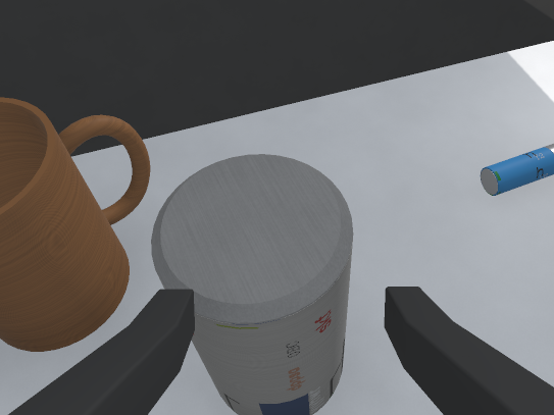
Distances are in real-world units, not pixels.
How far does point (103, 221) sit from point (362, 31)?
1.938 ft

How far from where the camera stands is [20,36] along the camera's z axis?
0.622 m

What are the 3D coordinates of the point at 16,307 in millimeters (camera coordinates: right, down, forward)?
(-117, 45, 237)

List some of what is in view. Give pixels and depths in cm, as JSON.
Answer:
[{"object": "battery", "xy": [534, 165], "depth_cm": 30.4}, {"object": "mug", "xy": [20, 250], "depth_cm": 21.4}, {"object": "can", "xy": [262, 280], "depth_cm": 15.3}]

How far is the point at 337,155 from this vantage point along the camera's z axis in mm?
343

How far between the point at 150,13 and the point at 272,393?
56.4cm

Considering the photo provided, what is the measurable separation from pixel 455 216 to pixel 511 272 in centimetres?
4.5

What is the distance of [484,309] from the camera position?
0.888ft

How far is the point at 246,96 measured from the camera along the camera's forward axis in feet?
2.579

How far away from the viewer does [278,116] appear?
370mm

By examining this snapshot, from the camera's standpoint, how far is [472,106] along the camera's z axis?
36.2 cm

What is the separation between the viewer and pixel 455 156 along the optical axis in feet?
1.100

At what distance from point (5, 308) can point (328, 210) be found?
0.529 ft

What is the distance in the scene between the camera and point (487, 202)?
31.2 centimetres

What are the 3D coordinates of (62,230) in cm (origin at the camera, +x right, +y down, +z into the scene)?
(-9.3, 1.0, 22.8)
